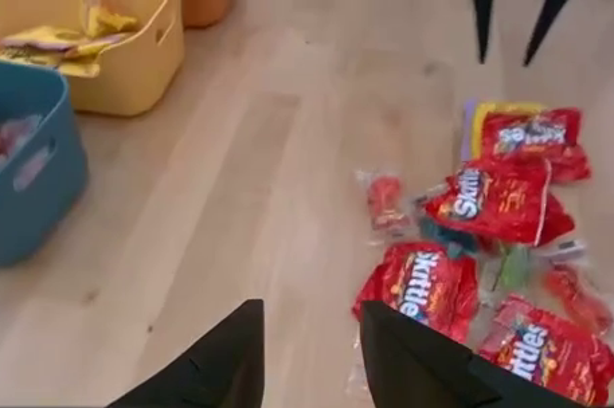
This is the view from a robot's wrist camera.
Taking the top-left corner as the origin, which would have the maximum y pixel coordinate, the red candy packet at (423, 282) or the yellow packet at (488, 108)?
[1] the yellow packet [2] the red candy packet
[2] the red candy packet
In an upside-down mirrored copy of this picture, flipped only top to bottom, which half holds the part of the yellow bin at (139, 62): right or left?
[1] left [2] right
[1] left
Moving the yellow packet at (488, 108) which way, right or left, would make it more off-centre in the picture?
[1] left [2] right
[2] right
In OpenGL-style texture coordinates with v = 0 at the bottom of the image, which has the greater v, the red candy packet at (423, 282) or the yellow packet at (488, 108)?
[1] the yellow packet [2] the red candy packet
[1] the yellow packet
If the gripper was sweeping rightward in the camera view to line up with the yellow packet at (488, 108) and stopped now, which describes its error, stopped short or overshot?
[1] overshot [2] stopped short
[2] stopped short
